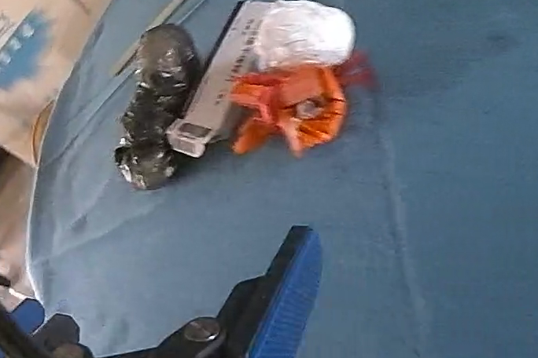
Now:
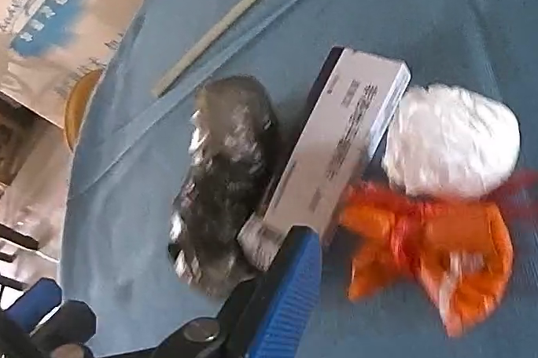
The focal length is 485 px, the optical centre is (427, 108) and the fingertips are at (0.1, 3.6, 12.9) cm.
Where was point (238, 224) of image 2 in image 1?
[165, 125]
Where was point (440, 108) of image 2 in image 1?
[292, 9]
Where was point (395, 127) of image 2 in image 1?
[262, 23]
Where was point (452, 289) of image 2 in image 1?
[298, 126]
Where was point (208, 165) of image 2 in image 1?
[145, 83]
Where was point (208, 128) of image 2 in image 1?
[147, 58]
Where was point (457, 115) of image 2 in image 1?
[302, 11]
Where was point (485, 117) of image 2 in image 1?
[323, 13]
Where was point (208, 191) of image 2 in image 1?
[144, 103]
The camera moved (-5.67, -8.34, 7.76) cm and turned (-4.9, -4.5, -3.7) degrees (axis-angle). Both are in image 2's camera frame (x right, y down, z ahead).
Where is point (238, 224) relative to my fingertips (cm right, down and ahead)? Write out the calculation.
In image 1: (165, 125)
Lens distortion: large, but it mostly cancels out here
With the camera's turn undone = (165, 125) rotated by (4.9, 4.5, 3.7) degrees = (213, 68)
Disparity in y = 68 - 224 = -156 px
Pixels from centre = 68 - 108 = -40 px
Depth = (focal length × move down - pixels from centre × move ahead) / disparity = (485 × (-8.34) - (-40) × 7.76) / (-156) = (-4044.9 - (-310.4)) / (-156) = -3734.5 / (-156) = 23.9 cm
Right of the camera ≈ -10.0 cm
Down from the camera ≈ 6.2 cm
Offset = (right, down, depth) - fingertips = (-10.0, 6.2, 23.9) - (0.1, 3.6, 12.9) = (-10.1, 2.6, 11.0) cm
Would the fingertips close on that exact spot? no
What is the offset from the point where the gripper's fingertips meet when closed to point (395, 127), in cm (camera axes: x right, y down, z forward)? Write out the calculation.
In image 1: (262, 23)
Lens distortion: small
With the camera's turn undone = (262, 23) rotated by (4.9, 4.5, 3.7) degrees = (308, -27)
Disparity in y = -27 - 127 = -154 px
Pixels from centre = -27 - 108 = -135 px
Depth = (focal length × move down - pixels from centre × move ahead) / disparity = (485 × (-8.34) - (-135) × 7.76) / (-154) = (-4044.9 - (-1047.6)) / (-154) = -2997.3 / (-154) = 19.5 cm
Right of the camera = (x - centre x) × depth / focal length = (395 - 427) × 19.5 / 485 = -1.3 cm
Down from the camera = (y - centre y) × depth / focal length = (127 - 108) × 19.5 / 485 = 0.8 cm
Offset = (right, down, depth) - fingertips = (-1.3, 0.8, 19.5) - (0.1, 3.6, 12.9) = (-1.4, -2.8, 6.6) cm
Would the fingertips close on that exact spot? no
